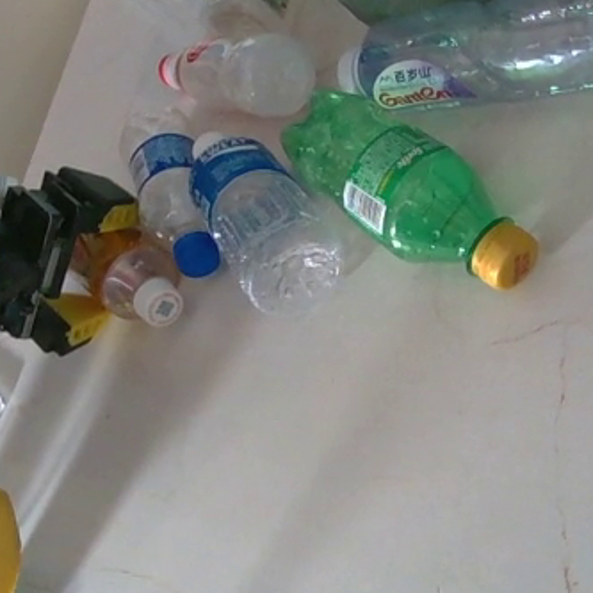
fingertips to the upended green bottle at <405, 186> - 26 cm
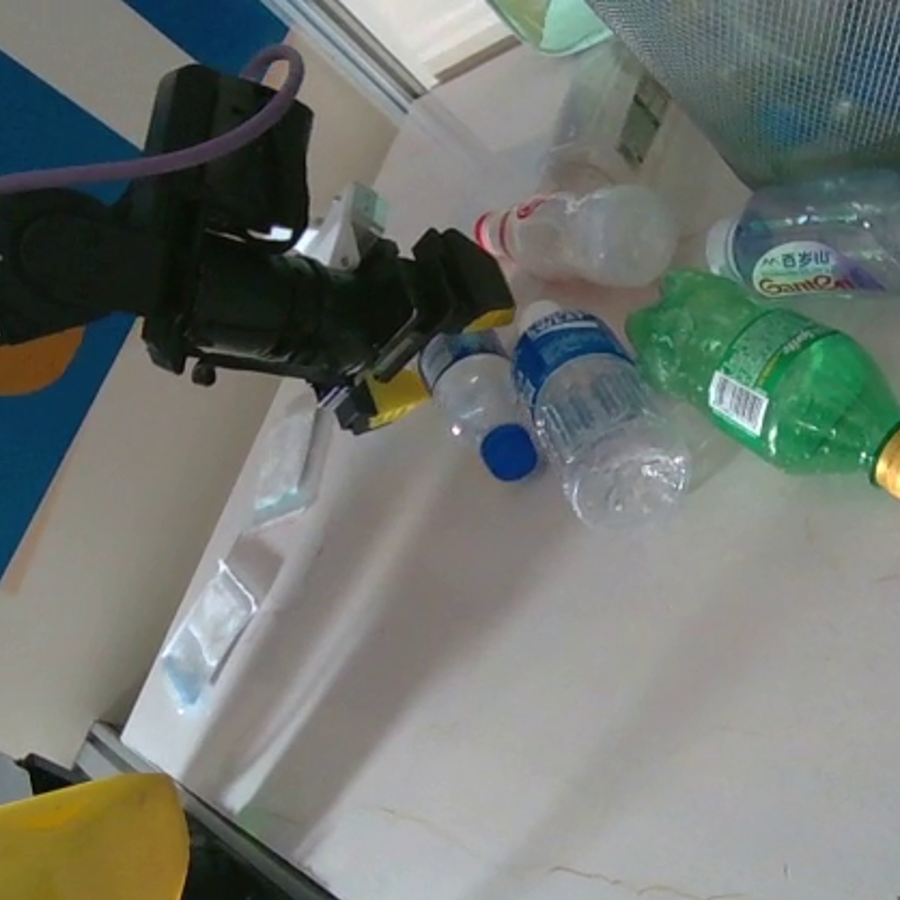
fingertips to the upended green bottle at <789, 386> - 28 cm
